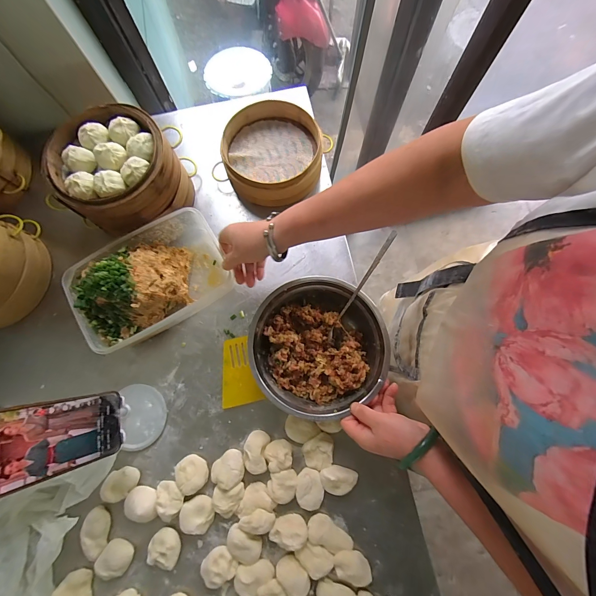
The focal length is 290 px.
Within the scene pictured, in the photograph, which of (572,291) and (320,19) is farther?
(320,19)

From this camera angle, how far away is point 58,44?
1.508ft

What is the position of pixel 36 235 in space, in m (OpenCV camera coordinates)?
(-0.466, -0.111, 0.518)

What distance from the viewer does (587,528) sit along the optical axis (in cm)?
16.2

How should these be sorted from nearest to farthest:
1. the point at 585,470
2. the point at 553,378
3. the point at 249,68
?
the point at 585,470, the point at 553,378, the point at 249,68

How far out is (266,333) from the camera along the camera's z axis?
444 millimetres

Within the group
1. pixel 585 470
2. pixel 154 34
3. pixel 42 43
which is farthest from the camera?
pixel 154 34

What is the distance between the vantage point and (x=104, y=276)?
1.311 feet

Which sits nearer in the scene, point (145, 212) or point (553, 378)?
point (553, 378)

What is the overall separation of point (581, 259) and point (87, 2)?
748 mm

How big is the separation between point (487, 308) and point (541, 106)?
0.151 m

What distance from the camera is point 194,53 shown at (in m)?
1.672

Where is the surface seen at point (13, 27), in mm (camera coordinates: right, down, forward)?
(-415, -394, 424)

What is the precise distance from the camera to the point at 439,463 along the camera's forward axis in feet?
1.060

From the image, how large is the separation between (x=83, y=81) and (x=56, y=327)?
0.434m

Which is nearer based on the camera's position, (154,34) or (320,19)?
(320,19)

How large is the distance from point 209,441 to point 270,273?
28.5 cm

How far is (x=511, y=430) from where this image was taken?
0.208 meters

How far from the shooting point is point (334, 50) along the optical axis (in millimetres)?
1581

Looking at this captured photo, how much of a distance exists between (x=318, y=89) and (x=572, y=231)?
182.1 centimetres

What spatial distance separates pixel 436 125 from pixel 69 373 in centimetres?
105.8

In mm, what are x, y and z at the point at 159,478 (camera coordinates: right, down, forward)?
(-208, 273, 439)

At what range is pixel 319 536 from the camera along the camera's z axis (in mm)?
403
